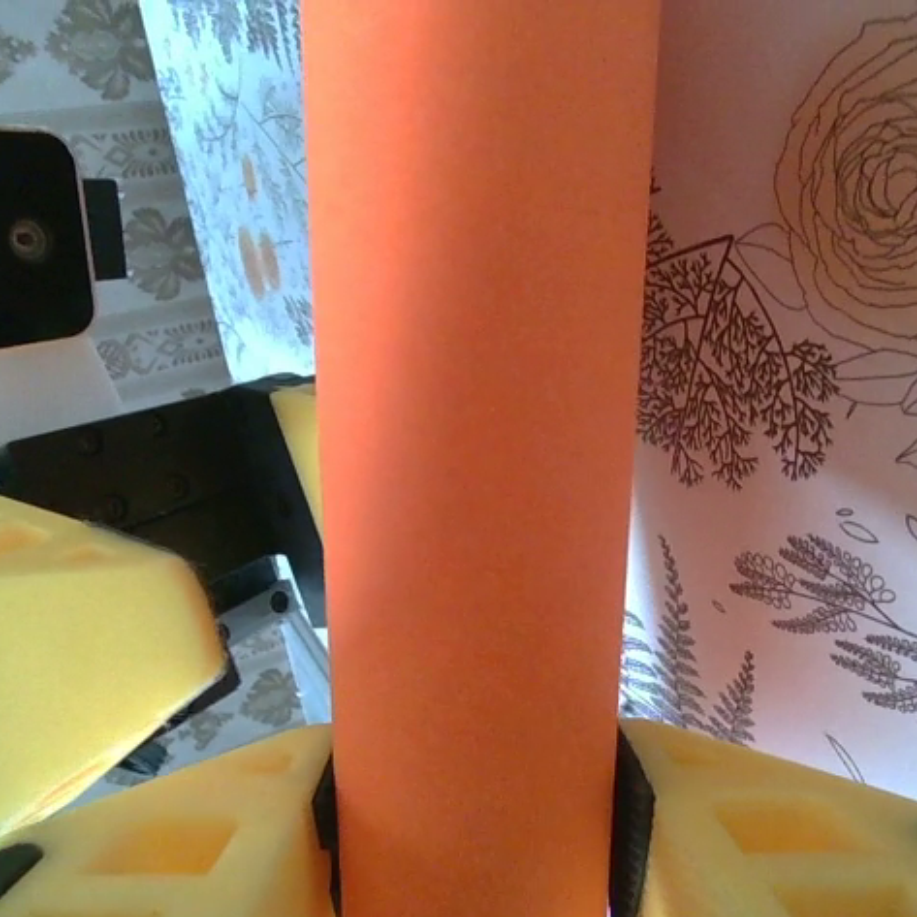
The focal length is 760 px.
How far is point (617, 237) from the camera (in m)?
0.06
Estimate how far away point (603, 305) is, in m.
0.06
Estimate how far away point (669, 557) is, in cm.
15.8
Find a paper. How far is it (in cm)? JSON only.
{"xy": [483, 388], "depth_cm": 6.1}
